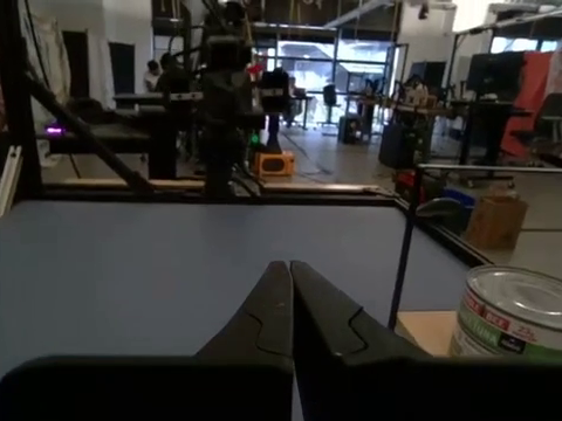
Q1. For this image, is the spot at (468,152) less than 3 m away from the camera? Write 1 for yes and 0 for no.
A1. 0

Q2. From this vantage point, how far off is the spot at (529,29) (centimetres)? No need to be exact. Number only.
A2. 467

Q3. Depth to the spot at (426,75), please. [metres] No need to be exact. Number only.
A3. 4.83

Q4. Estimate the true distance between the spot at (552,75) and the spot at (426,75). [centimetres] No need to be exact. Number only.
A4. 135

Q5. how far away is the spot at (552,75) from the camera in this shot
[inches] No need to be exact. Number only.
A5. 183

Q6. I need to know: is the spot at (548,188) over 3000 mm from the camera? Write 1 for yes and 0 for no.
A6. 1

